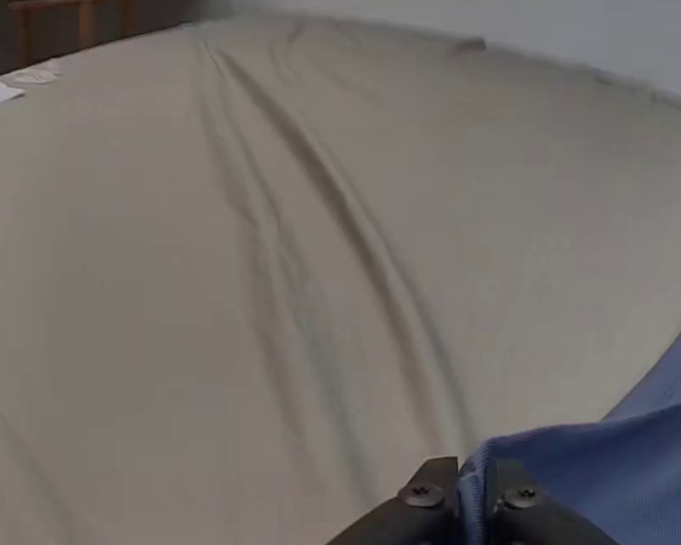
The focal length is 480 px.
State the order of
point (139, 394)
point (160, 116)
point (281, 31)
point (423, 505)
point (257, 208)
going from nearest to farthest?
1. point (423, 505)
2. point (139, 394)
3. point (257, 208)
4. point (160, 116)
5. point (281, 31)

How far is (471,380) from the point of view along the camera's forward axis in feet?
0.785

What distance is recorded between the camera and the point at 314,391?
0.236 m

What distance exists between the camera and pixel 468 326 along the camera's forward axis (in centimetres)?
27.3

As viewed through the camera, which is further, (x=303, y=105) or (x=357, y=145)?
(x=303, y=105)

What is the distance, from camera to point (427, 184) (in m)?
0.422

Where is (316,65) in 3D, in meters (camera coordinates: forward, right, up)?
(0.799, -0.054, 0.356)

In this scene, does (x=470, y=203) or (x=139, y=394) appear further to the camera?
(x=470, y=203)

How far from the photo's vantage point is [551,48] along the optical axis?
3.873 feet

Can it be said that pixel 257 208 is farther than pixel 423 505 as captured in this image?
Yes

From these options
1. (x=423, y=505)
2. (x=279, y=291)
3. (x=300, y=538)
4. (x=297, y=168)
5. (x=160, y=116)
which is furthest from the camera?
(x=160, y=116)

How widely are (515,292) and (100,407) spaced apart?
250 millimetres

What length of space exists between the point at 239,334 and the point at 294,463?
0.086 m

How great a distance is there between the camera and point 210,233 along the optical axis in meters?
0.343

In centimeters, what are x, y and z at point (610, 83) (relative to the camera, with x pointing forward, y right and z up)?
(107.3, 69.1, 50.9)

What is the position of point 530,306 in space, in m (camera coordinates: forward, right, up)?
(0.286, 0.118, -0.022)

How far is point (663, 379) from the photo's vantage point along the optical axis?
229 millimetres

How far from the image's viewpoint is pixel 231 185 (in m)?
0.402

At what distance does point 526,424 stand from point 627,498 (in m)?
0.061

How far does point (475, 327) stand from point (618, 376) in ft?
0.290

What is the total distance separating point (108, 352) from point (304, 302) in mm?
117

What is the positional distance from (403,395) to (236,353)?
0.294 feet

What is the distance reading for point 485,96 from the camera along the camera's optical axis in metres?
0.724
